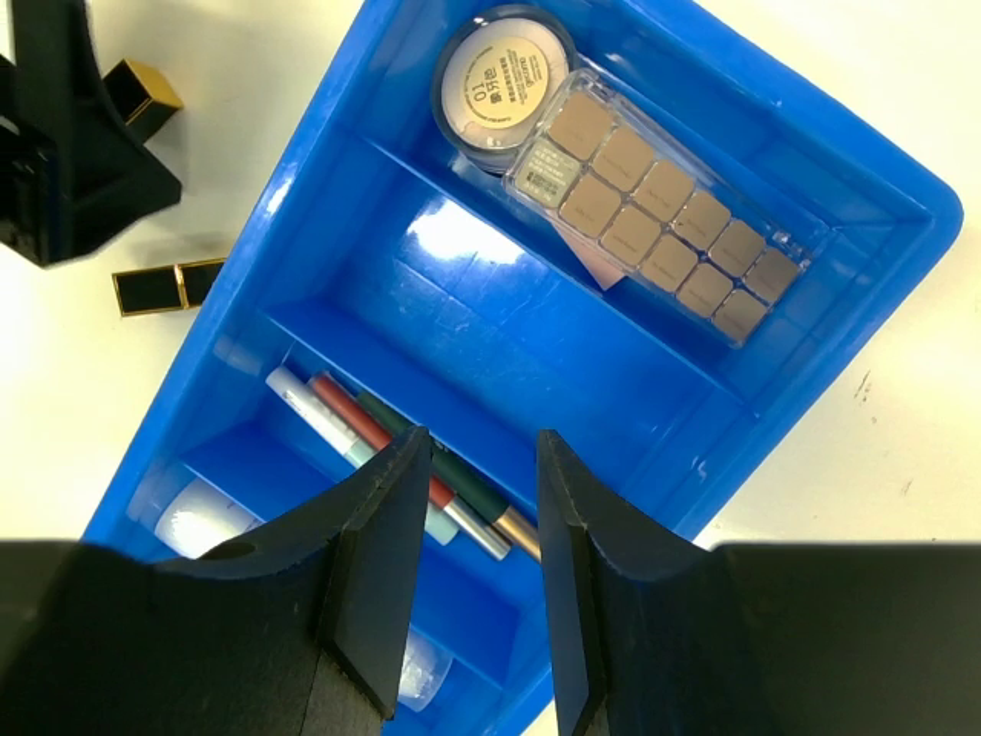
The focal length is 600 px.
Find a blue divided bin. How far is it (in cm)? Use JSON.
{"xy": [387, 267], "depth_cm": 29.2}
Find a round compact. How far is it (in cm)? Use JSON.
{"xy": [506, 62], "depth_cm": 23.5}
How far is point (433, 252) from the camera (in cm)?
28.7
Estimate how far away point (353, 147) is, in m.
0.227
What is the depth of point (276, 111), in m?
0.290
